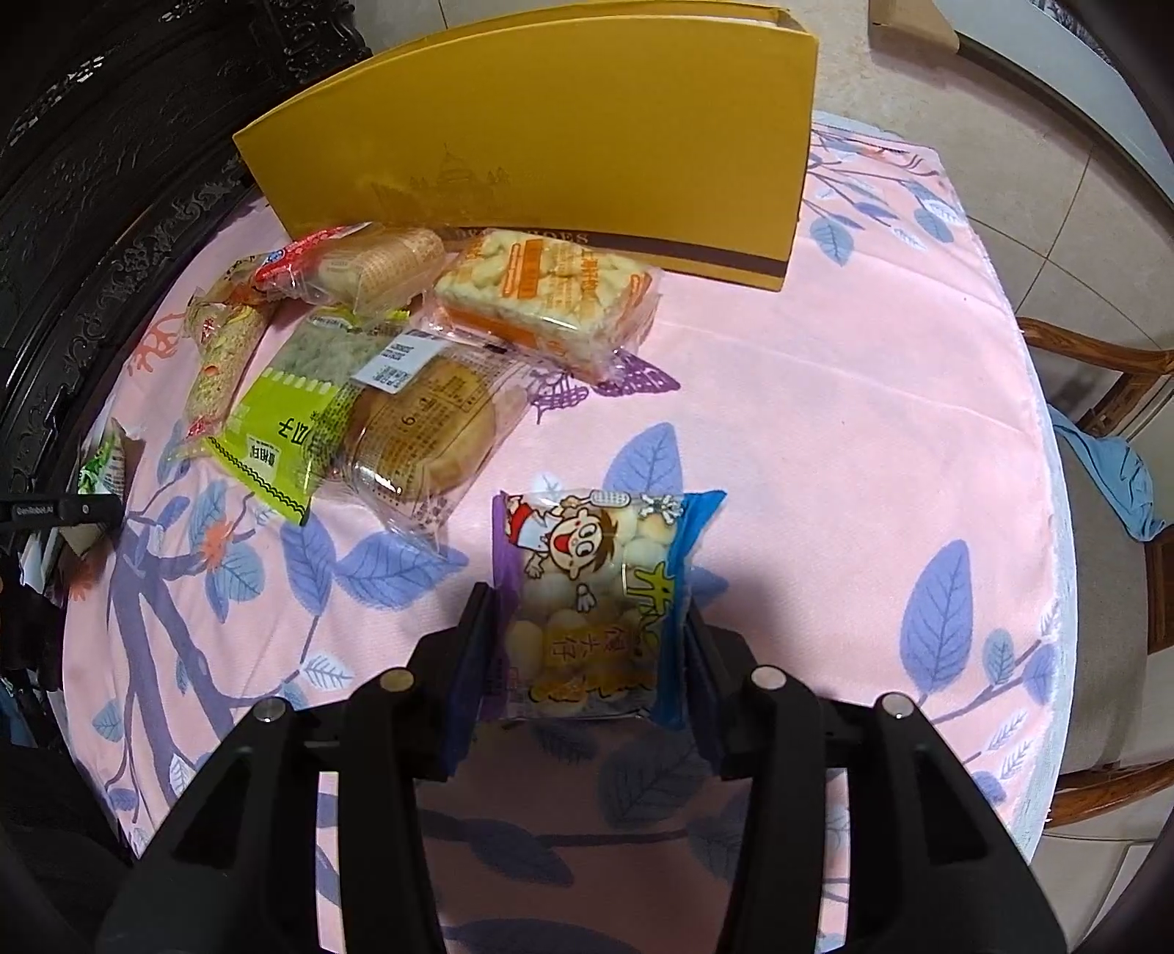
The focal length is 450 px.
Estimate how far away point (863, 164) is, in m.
0.24
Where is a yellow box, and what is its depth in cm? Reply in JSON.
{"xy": [646, 127], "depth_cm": 12.8}
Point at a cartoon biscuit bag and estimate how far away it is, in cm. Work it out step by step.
Position in the image: (588, 568)
Opposite edges: (499, 599), (686, 610)
Size in pixels = √((686 - 499)² + (610 - 599)²) = 187 px
Real size ≈ 4.5 cm
Distance = focal length × real size / size in pixels = 450 × 4.5 / 187 = 10.8 cm
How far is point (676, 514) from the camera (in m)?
0.11
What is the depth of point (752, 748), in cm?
6.3
